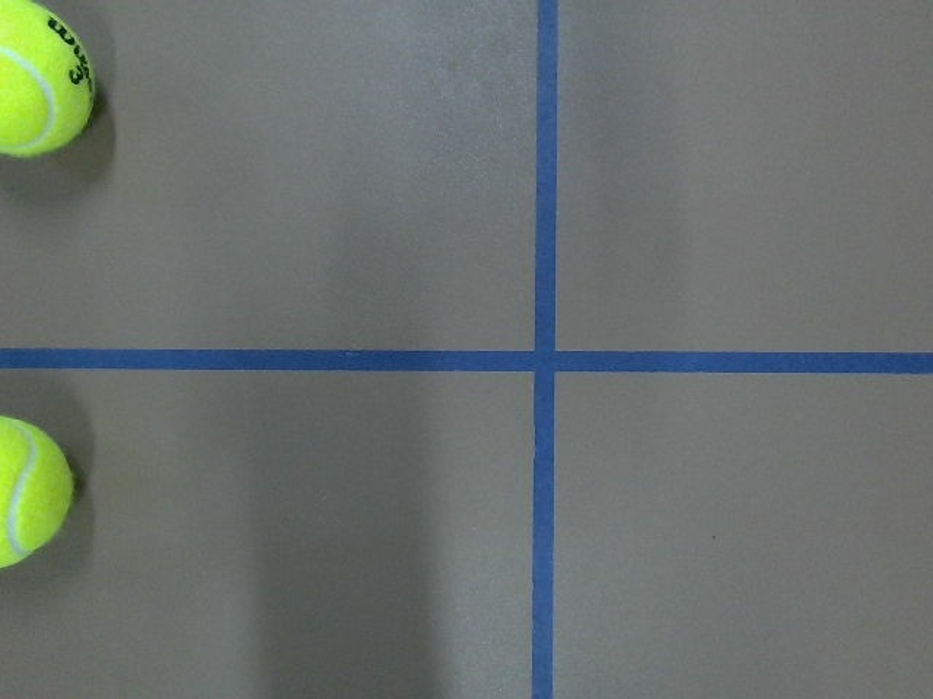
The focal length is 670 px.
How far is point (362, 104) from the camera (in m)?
0.34
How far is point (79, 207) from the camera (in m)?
0.34
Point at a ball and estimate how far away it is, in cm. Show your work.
Location: (37, 484)
Opposite edges: (37, 427), (37, 548)
Size in pixels = 548 - 427 = 121 px
Real size ≈ 5.4 cm
Distance from the camera = focal length * real size / size in pixels = 670 * 5.4 / 121 = 29.9 cm
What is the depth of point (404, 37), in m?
0.34
